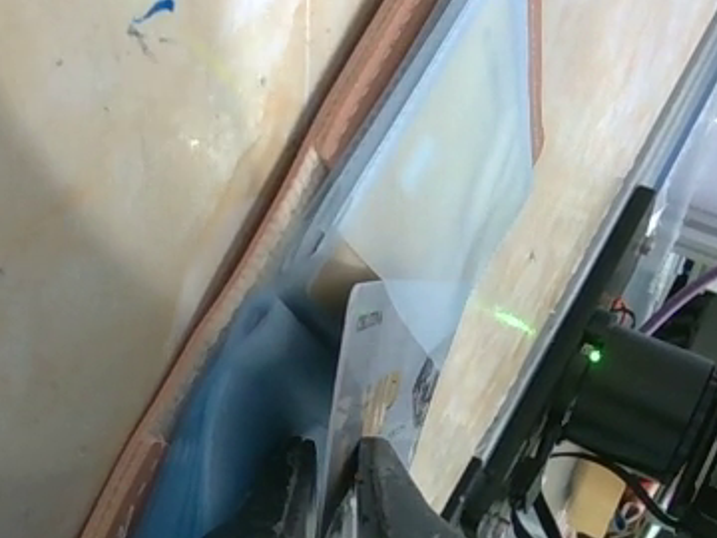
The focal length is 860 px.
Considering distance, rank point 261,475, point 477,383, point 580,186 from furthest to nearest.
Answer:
point 580,186
point 477,383
point 261,475

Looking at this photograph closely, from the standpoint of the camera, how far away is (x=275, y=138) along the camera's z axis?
0.11 metres

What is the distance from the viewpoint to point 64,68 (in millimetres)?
76

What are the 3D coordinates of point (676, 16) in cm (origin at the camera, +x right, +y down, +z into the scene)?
(12.3, -9.7, 34.8)

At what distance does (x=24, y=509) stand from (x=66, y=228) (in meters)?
0.03

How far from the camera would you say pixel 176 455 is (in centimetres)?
11.0

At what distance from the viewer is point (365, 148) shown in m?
0.12

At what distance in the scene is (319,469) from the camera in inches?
5.58

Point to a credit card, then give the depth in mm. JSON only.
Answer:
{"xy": [379, 353], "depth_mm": 150}

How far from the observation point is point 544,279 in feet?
1.04

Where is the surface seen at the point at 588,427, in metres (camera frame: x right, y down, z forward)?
(0.105, 0.073, 0.392)

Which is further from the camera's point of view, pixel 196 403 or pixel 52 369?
pixel 196 403

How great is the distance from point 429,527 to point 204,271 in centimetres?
4.2

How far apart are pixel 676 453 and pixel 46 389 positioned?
34.2 centimetres

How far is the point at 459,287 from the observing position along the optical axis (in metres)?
0.19

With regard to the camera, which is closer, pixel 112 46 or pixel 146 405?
pixel 112 46

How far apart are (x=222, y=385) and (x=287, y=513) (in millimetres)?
19

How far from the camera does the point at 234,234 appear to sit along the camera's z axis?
11.1 centimetres
